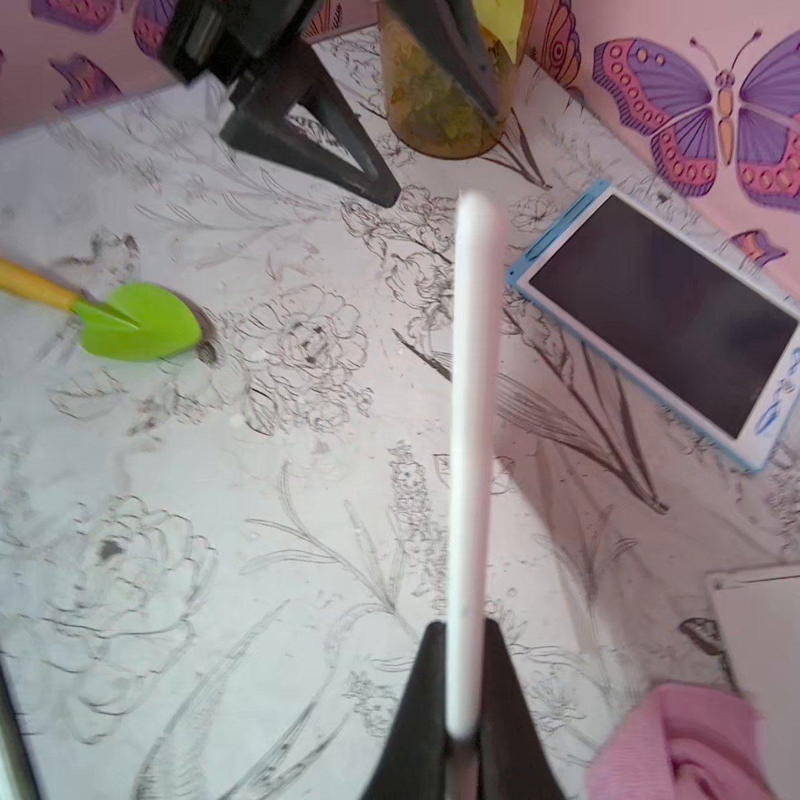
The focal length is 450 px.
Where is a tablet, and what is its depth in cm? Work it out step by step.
Pixel: (718, 348)
Edge pixels: (556, 222), (792, 403)
Size in the image = sqrt((792 - 556)^2 + (403 - 222)^2) = 297 px
Actual size ≈ 28.3 cm
Depth = focal length * actual size / size in the image = 450 * 28.3 / 297 = 42.9 cm
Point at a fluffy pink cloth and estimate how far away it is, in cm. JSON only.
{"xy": [682, 748], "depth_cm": 28.7}
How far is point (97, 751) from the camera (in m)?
0.269
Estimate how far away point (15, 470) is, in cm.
32.8
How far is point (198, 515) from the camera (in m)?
0.328
